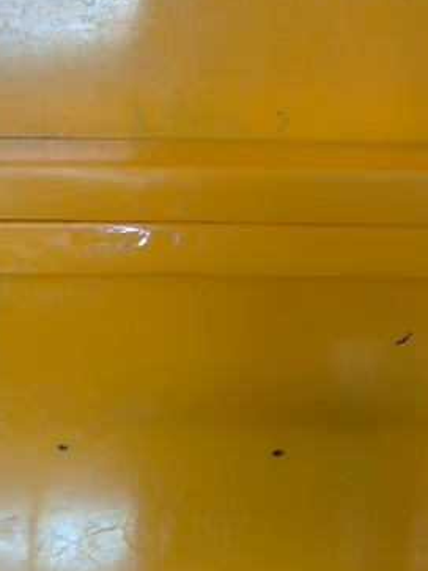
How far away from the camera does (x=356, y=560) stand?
0.945 feet

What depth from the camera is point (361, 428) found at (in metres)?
0.269

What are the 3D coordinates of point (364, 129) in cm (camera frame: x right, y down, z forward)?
(5.5, -5.7, 23.7)

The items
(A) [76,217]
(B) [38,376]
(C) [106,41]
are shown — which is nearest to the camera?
(A) [76,217]

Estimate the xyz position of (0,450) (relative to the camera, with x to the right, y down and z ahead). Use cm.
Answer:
(-9.3, 7.2, 25.9)

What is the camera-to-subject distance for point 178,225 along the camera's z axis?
0.177m

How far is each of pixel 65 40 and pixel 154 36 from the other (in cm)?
3.1

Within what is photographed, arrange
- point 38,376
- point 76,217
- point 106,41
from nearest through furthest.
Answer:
point 76,217, point 106,41, point 38,376

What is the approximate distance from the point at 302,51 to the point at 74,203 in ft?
0.351

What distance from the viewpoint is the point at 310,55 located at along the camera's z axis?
0.229 m

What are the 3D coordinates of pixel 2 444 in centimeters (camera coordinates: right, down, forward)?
(-9.2, 6.9, 25.8)

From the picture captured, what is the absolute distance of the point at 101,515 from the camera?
27.1 cm

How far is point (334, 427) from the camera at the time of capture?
10.55 inches

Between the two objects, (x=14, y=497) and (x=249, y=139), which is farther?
(x=14, y=497)

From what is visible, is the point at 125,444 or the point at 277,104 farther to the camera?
the point at 125,444

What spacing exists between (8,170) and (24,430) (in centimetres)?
13.0

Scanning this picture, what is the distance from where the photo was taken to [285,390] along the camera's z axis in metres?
0.262

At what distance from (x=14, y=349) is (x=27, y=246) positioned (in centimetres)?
8.6

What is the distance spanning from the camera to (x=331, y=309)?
25.4 cm

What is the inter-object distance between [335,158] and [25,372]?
14.7 cm

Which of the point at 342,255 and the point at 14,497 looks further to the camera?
the point at 14,497

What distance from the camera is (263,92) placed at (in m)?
0.231

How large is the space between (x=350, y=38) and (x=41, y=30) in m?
0.108
